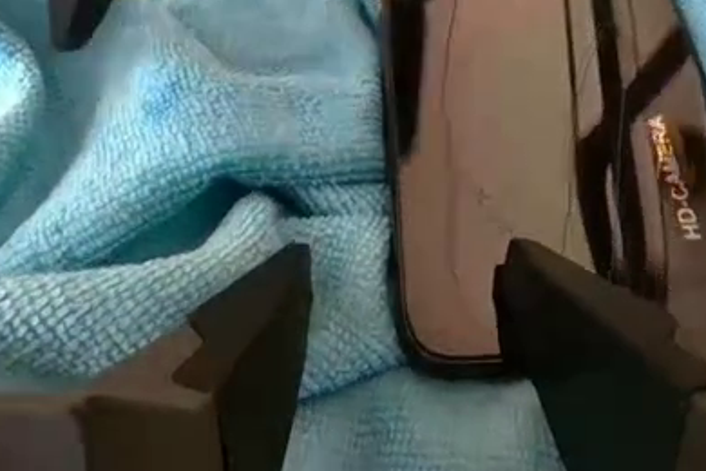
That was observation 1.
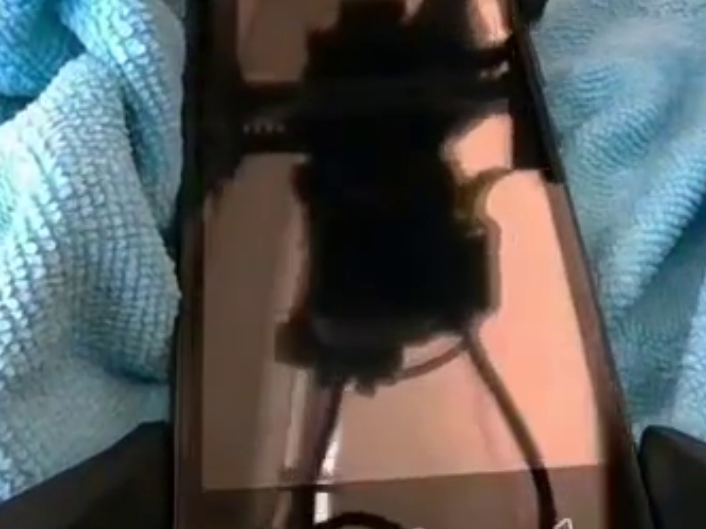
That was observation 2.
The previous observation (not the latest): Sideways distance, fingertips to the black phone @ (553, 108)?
The sideways correction needed to align the end effector with the black phone @ (553, 108) is 3.2 cm to the right.
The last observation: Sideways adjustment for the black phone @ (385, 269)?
With respect to the gripper tips, the lateral displacement of the black phone @ (385, 269) is 0.4 cm to the left.
